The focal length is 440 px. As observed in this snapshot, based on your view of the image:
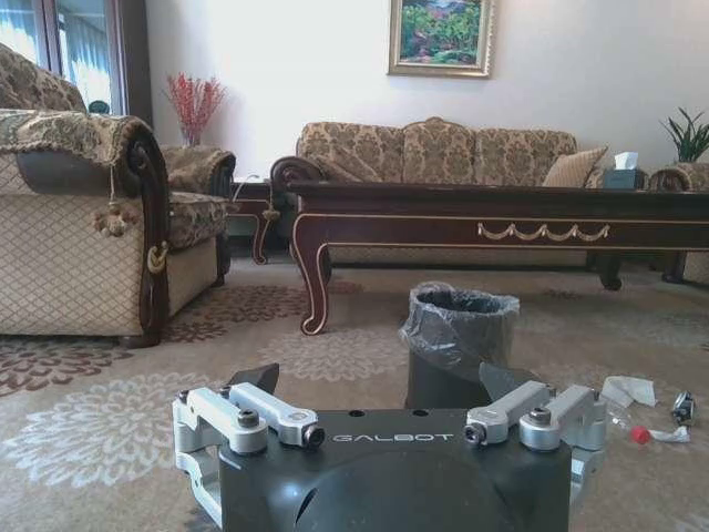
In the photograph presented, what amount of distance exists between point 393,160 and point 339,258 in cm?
96.3

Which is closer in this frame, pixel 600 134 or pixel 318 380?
pixel 318 380

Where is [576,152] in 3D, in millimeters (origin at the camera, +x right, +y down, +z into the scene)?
(1615, -872, 3162)

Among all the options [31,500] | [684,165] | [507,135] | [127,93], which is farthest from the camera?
[507,135]

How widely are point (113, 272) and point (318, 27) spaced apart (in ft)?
8.90

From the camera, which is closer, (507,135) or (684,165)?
(684,165)

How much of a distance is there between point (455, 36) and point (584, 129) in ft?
4.08

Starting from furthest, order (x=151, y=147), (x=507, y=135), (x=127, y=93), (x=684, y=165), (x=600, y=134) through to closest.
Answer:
(x=600, y=134) > (x=507, y=135) > (x=127, y=93) > (x=684, y=165) > (x=151, y=147)

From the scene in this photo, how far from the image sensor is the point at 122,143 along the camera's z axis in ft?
3.45

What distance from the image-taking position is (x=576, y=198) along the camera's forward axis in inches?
54.98

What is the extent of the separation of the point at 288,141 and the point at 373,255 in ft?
4.33

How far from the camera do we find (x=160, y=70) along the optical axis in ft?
10.51

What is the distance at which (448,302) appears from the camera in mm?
1023

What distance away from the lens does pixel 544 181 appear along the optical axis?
3095 mm

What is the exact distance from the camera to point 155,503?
2.198ft

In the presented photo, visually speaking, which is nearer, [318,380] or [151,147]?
[318,380]

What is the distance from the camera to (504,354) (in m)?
0.87

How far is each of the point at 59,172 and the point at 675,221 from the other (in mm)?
1839

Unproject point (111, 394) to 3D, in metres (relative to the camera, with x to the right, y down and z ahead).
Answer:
(-0.570, 0.285, 1.010)

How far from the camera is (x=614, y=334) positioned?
152.1cm

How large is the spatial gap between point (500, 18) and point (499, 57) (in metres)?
0.27

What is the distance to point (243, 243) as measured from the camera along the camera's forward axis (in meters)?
3.30

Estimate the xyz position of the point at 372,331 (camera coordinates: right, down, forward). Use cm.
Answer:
(6.0, 20.9, 151.5)
